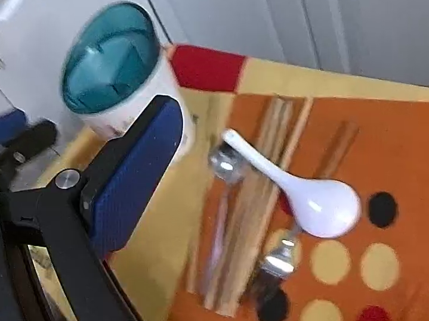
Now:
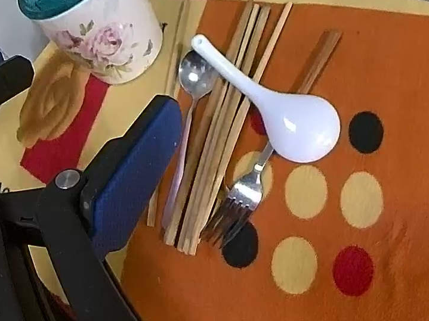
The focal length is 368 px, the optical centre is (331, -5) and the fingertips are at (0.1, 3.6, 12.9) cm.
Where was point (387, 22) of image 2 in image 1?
[400, 111]
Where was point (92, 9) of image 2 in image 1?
[132, 106]
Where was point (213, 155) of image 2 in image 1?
[248, 232]
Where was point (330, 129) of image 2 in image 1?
[351, 208]
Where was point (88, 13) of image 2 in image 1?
[130, 111]
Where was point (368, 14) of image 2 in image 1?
[382, 104]
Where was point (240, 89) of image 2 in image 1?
[269, 175]
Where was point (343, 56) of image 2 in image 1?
[361, 144]
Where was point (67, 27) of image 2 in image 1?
[110, 122]
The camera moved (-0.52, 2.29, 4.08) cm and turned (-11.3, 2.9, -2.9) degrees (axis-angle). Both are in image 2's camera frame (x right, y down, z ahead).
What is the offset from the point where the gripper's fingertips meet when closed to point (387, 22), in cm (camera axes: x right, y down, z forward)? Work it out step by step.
Same point in image 1: (400, 111)
Lens distortion: too large to triangulate
Depth ≈ 33.6 cm
Right of the camera = (x - centre x) * depth / focal length = (387 - 331) * 33.6 / 368 = 5.1 cm
Down from the camera = (y - centre y) * depth / focal length = (22 - (-5)) * 33.6 / 368 = 2.5 cm
Offset = (right, down, depth) - fingertips = (5.1, 2.5, 33.6) - (0.1, 3.6, 12.9) = (5.0, -1.1, 20.7) cm
Between the fingers? no
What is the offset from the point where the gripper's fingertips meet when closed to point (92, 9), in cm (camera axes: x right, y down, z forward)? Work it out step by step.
Same point in image 1: (132, 106)
Lens distortion: too large to triangulate
Depth ≈ 24.1 cm
Right of the camera ≈ -18.4 cm
Down from the camera ≈ 1.0 cm
Offset = (right, down, depth) - fingertips = (-18.4, 1.0, 24.1) - (0.1, 3.6, 12.9) = (-18.5, -2.6, 11.2) cm
Between the fingers? no
